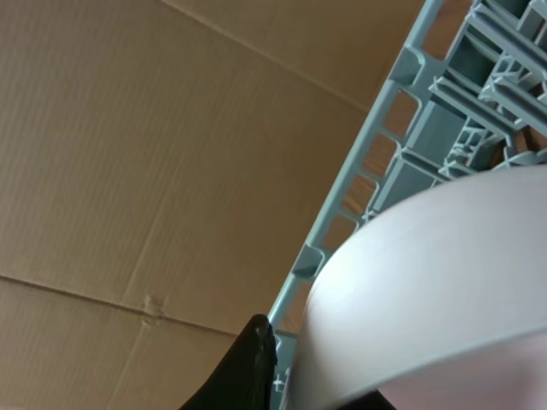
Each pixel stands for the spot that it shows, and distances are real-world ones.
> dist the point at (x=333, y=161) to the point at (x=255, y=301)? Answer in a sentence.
My estimate is 9.3 inches.
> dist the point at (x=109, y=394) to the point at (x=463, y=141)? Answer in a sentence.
My estimate is 22.7 inches.
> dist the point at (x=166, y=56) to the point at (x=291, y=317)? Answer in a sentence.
My estimate is 12.6 inches.
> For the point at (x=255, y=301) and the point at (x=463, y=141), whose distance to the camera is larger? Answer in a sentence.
The farther one is the point at (x=255, y=301).
